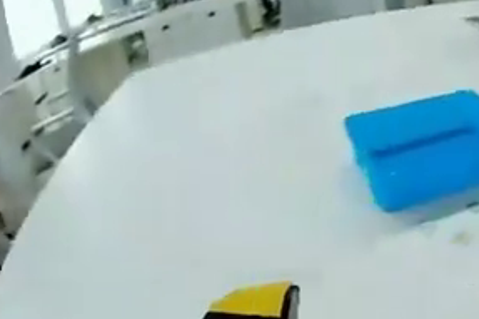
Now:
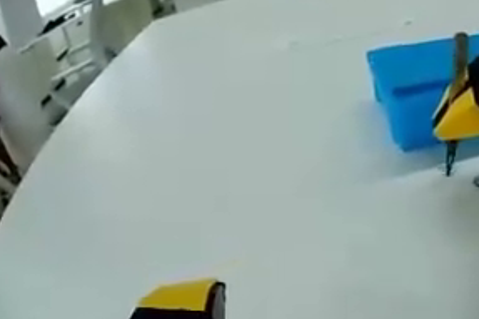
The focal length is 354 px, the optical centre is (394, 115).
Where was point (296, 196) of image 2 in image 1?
[290, 262]
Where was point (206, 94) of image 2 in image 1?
[190, 158]
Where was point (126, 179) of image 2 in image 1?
[121, 246]
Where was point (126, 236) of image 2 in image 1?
[129, 303]
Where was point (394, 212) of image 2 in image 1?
[384, 273]
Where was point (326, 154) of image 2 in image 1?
[314, 219]
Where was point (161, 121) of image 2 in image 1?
[149, 186]
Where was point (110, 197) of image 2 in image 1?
[108, 264]
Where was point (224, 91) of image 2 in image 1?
[208, 155]
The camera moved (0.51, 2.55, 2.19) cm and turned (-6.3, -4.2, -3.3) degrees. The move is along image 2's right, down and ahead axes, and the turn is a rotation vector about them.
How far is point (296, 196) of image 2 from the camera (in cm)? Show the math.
Match in image 1: (290, 262)
Lens distortion: too large to triangulate
Depth: about 28.4 cm
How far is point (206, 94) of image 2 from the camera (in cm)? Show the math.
Match in image 1: (190, 158)
Lens distortion: too large to triangulate
Depth: about 44.9 cm
